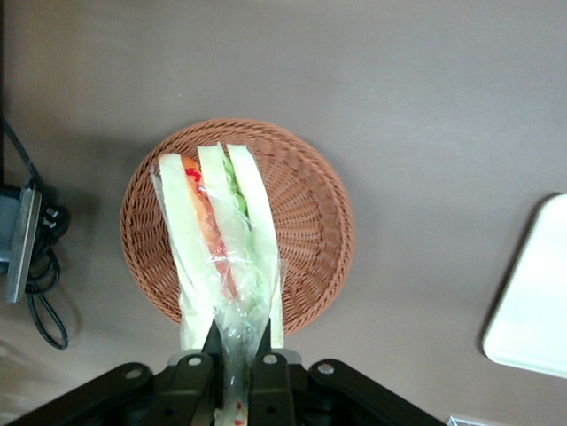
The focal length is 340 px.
Which of the surface at column 248, row 293 and the surface at column 499, row 210 is at the greater distance from the camera? The surface at column 499, row 210
What's the distance to the surface at column 387, row 49 from the camera position? 42 centimetres
Please give distance of the surface at column 62, row 244 from the surface at column 499, row 210. 62 centimetres
quick check: the surface at column 62, row 244 or the surface at column 275, row 300 closer to cam? The surface at column 275, row 300
Determine whether the surface at column 540, row 327 is positioned at a distance of less than 40 centimetres from the camera. No
What is the distance between the camera and the surface at column 471, row 128? 44 centimetres
